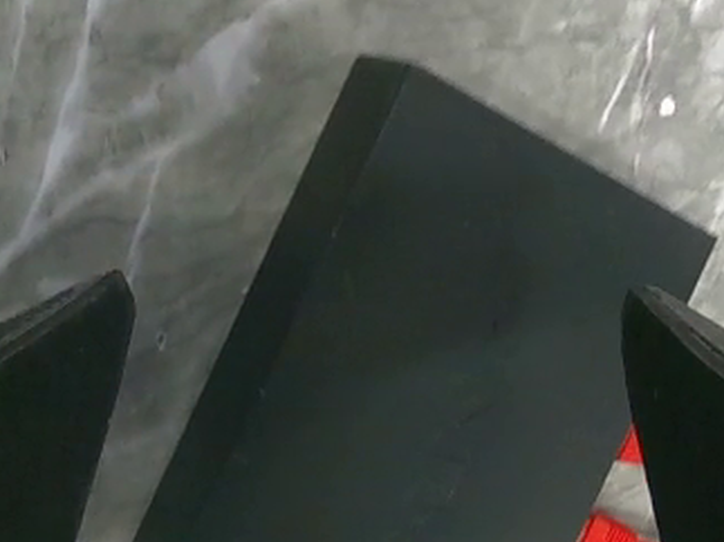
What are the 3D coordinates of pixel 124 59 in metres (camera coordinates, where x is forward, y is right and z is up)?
(0.168, -0.046, 0.041)

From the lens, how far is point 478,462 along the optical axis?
20.1 centimetres

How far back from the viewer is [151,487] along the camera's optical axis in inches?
7.75

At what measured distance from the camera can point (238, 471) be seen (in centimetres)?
17.5

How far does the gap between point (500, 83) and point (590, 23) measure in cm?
2.9

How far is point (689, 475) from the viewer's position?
0.375 ft

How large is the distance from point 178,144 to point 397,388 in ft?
0.221

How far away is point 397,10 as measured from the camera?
189mm

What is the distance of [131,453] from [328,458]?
0.043 metres

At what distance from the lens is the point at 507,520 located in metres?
0.210

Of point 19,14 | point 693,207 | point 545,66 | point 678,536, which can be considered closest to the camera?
point 678,536

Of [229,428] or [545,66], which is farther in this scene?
[545,66]

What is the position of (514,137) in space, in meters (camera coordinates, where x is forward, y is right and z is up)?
(0.181, 0.032, 0.028)

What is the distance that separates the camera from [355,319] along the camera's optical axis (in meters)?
0.177

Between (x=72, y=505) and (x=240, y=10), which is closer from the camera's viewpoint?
(x=72, y=505)

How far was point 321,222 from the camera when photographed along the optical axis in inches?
6.86

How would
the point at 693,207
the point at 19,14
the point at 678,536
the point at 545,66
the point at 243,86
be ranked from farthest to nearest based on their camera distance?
the point at 693,207
the point at 545,66
the point at 243,86
the point at 19,14
the point at 678,536

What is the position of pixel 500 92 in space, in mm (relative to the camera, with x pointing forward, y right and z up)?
(206, 33, 43)

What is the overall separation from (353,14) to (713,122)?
0.375ft

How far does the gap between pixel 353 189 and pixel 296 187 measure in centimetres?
2.5

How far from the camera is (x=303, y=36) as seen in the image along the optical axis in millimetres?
182

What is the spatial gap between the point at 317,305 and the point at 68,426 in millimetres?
56

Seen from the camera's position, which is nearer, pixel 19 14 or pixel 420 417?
pixel 19 14
